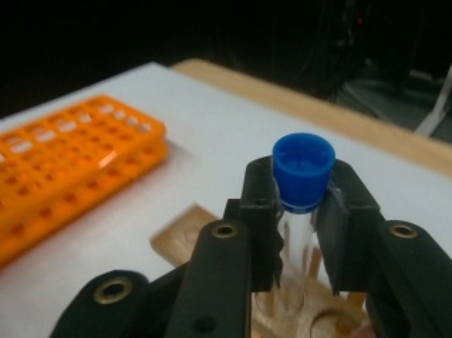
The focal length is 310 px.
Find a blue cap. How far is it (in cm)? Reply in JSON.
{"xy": [302, 151], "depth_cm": 8.7}
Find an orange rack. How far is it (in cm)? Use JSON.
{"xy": [49, 168], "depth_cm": 26.9}
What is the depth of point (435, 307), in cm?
5.0
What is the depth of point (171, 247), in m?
0.164
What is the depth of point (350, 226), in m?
0.076
